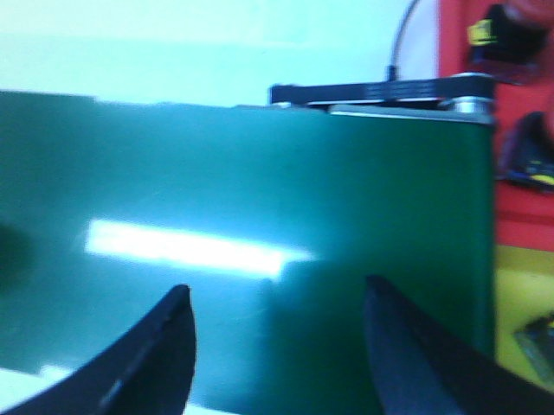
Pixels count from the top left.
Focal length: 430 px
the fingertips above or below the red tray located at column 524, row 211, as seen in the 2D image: Below.
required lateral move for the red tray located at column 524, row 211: Right.
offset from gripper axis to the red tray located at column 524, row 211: Right 145 mm / down 27 mm.
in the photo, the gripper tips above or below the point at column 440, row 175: Below.
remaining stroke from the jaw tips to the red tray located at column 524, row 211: 140 mm.
